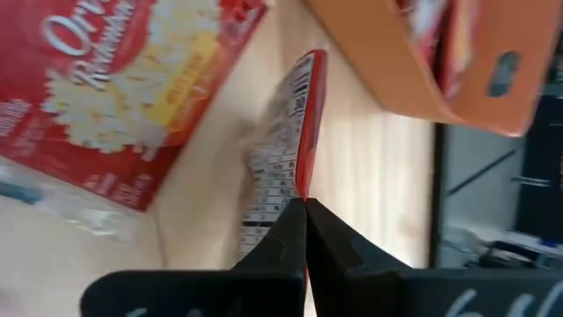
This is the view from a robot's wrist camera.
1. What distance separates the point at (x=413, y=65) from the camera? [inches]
8.6 in or so.
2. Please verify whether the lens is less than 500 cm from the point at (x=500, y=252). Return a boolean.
true
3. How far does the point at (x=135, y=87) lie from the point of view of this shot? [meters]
Close to 0.155 m.
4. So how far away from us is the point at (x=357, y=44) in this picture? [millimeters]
Roughly 233 mm.
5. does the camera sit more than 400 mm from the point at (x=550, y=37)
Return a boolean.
false
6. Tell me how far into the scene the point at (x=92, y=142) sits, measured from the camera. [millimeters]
Maybe 145 mm.
